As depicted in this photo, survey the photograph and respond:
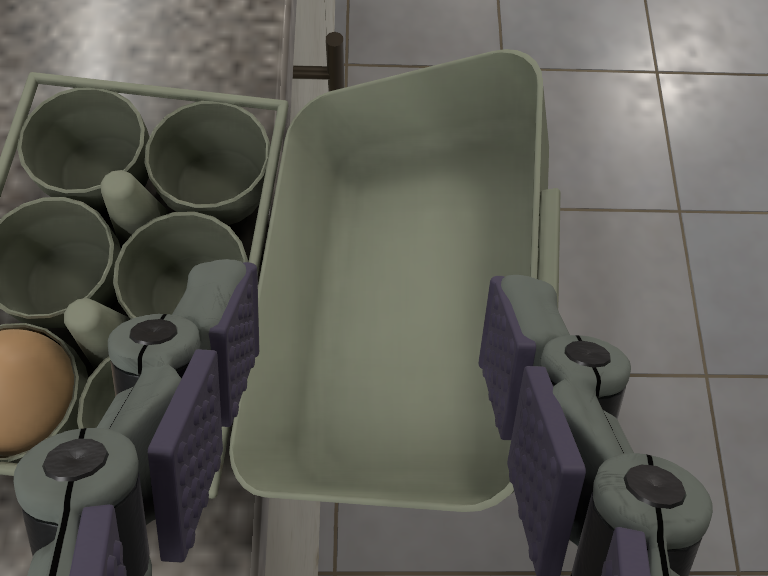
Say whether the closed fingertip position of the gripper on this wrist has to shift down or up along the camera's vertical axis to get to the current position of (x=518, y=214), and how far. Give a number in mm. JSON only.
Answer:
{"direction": "up", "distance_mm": 40}

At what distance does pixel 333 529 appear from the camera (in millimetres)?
1056

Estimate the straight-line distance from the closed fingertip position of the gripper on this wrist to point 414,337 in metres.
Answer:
0.12

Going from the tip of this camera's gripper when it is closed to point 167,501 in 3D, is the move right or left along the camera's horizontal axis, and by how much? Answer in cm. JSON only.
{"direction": "left", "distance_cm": 2.8}

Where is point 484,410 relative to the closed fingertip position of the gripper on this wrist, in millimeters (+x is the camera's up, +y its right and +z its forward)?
(-27, 36, 94)

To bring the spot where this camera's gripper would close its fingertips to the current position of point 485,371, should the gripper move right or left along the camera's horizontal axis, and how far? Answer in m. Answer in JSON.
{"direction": "right", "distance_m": 0.024}

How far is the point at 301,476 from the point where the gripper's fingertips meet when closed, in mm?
122

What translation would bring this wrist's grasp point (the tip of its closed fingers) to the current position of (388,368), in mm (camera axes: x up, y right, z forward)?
(-15, 4, 117)

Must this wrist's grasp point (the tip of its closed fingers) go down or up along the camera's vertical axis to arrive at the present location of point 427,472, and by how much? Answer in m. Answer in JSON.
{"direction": "down", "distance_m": 0.047}

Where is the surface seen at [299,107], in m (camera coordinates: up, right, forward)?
(0.146, -0.068, 0.574)

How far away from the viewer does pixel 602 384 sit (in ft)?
0.38

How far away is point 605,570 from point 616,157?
4.290 ft

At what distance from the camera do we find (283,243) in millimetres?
267

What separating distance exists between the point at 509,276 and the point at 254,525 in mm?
163

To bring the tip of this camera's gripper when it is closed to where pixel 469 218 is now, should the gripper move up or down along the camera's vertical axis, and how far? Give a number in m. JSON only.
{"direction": "up", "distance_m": 0.039}

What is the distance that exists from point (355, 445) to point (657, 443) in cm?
99.2

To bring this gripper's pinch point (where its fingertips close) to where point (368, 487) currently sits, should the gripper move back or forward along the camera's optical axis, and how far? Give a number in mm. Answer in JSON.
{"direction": "forward", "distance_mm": 97}

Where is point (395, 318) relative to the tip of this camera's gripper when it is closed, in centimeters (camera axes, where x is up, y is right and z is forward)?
(0.2, 0.7, 12.3)

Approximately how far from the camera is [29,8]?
1.114 feet

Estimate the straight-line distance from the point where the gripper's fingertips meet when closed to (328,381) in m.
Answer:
0.13
